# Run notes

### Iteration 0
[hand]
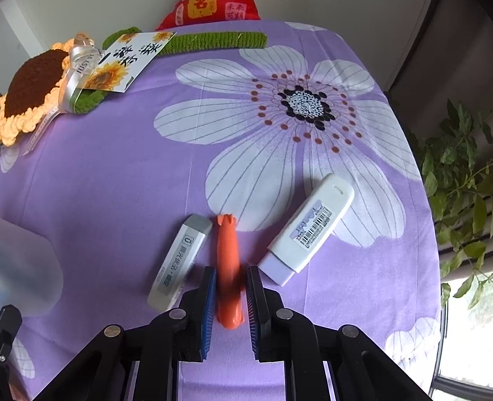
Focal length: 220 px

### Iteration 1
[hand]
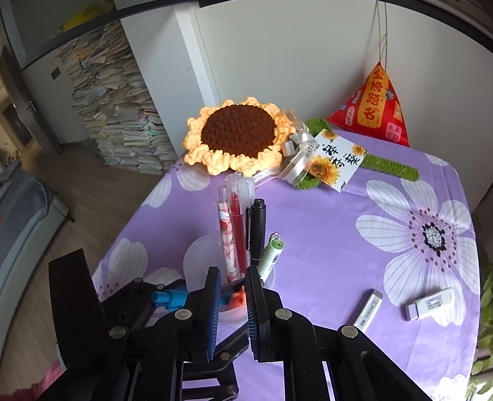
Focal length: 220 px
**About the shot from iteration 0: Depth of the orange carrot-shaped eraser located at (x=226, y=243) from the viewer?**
roughly 4.9 inches

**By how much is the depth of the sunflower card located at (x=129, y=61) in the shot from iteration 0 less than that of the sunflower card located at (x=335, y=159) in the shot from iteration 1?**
5.4 inches

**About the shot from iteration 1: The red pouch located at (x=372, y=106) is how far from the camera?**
roughly 15.4 inches

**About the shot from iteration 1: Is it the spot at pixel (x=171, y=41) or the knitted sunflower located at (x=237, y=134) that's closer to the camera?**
the knitted sunflower located at (x=237, y=134)

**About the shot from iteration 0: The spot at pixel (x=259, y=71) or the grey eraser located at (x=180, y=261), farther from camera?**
the spot at pixel (x=259, y=71)

